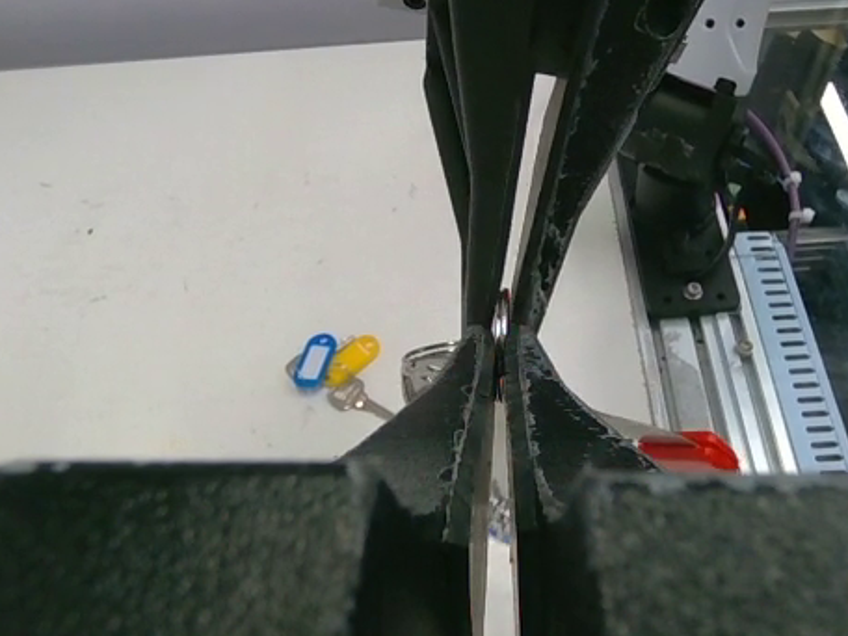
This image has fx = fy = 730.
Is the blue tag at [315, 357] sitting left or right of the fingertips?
I'd say left.
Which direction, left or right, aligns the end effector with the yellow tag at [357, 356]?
Hmm, left.
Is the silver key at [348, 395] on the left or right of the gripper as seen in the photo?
Left!
